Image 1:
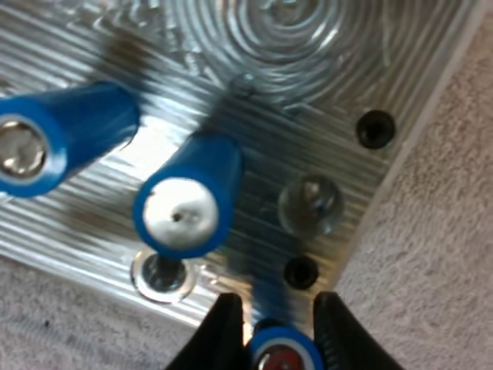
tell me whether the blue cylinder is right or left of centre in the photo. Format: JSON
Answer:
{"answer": "left"}
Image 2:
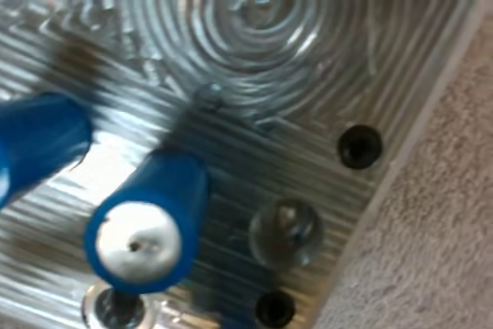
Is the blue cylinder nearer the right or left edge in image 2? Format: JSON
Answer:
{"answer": "left"}
